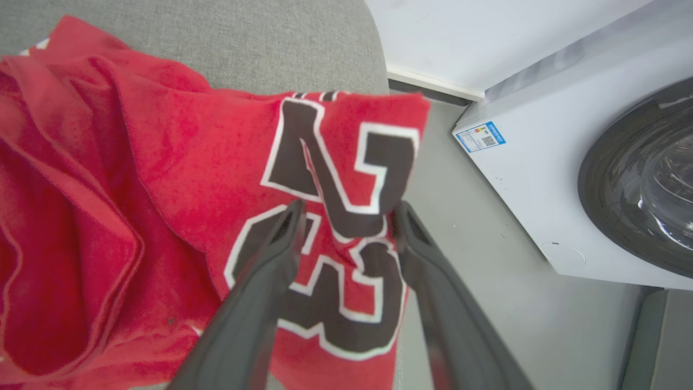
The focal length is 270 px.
Q1. how far away is the spot at pixel (527,64) from the camera in this shot
(Unit: m)
A1. 0.599m

Q2. Straight-line distance, the spot at pixel (605,329) to the spot at pixel (527,64)? (Unit: m)
A2. 0.941m

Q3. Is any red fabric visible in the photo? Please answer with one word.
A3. Yes

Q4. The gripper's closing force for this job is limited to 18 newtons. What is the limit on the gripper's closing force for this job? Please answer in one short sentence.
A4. The closing force is limited to 18 newtons.

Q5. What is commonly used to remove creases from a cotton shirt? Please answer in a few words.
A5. A hot iron

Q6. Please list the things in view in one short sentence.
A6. The view contains a red cloth with dark, white-edged markings, two dark gripper fingers, a grey upholstered surface, and a white appliance with a round dark door and a small label.

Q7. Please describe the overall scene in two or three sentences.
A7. A gripper with two dark fingers is positioned over a red cloth bearing dark markings outlined in white. The cloth lies partly across a grey upholstered surface. To the right, a white front-loading appliance with a round dark door stands on a plain grey floor.

